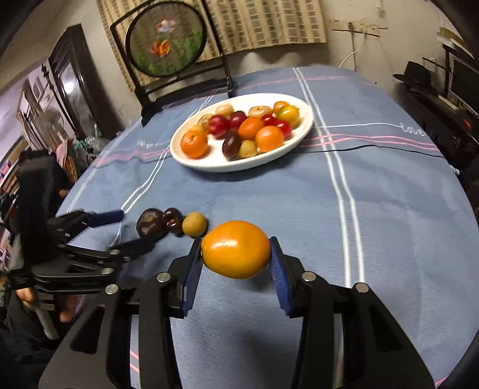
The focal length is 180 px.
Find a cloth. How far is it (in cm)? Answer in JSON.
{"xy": [374, 224], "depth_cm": 14.5}
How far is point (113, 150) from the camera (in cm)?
48.5
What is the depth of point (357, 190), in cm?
17.7
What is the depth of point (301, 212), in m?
0.183
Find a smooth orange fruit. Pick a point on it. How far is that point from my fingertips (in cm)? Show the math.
Where the fingertips would meet: at (238, 246), depth ≈ 12.9 cm
Smooth orange fruit: at (236, 249), depth ≈ 10.0 cm
Ahead = object depth - fingertip depth = 10.0 - 12.9 = -2.9 cm
Right of the fingertips ≈ -0.2 cm
Down from the fingertips ≈ -0.7 cm
Straight-line distance = sqrt(ahead^2 + right^2 + down^2) = sqrt((-2.9)^2 + (-0.2)^2 + (-0.7)^2) = 3.0 cm
